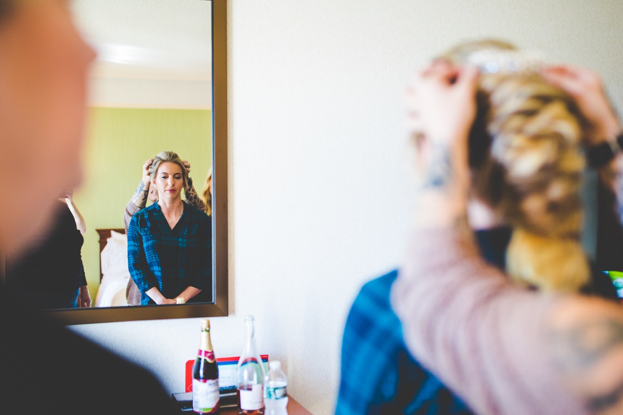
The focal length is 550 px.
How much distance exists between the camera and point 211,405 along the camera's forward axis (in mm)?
1569

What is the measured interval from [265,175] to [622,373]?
4.88 feet

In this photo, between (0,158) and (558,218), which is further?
(558,218)

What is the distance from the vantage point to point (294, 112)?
1874 mm

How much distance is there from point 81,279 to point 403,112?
3.90 feet

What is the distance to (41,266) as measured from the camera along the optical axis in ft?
5.59

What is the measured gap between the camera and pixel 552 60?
79.1 inches

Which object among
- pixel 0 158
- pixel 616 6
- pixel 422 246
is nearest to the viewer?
pixel 0 158

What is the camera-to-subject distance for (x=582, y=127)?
23.4 inches

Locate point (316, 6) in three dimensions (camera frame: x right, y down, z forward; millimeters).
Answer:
(16, -685, 1897)

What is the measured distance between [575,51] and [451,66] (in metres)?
1.75

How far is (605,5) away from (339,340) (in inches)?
64.0

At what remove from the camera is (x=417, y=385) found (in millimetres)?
583

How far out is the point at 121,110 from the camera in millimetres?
1756

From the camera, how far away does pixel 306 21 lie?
6.20ft

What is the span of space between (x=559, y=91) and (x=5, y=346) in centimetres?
56

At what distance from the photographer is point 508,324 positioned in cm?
49

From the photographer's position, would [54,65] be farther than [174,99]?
No

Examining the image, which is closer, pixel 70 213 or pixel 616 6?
pixel 70 213

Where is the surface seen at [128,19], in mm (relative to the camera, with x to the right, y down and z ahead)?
(-577, -595, 1784)

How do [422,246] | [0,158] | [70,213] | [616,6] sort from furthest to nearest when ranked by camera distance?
[616,6] > [70,213] > [422,246] > [0,158]

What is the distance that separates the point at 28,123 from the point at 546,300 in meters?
0.46

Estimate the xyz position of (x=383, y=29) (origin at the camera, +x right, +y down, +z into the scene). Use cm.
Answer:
(25, -62, 193)
